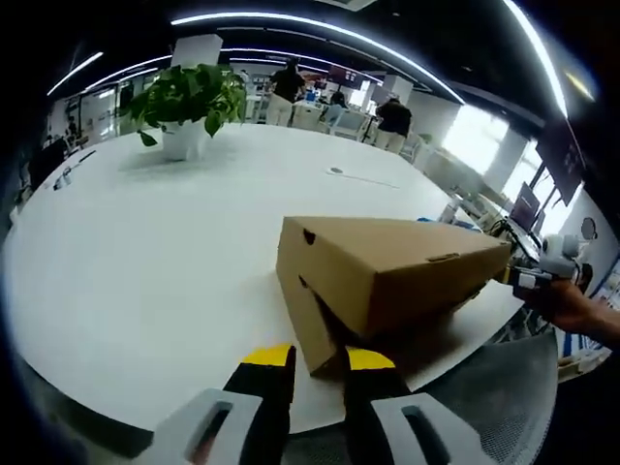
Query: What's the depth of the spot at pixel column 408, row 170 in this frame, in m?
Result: 0.929 metres
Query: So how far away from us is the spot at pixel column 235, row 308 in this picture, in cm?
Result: 22.3 centimetres
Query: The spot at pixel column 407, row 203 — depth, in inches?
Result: 23.1 inches
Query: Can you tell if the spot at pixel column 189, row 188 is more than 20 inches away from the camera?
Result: no
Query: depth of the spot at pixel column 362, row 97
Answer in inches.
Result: 132.9 inches
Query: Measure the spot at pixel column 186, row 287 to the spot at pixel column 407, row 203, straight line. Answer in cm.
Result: 61.1 centimetres
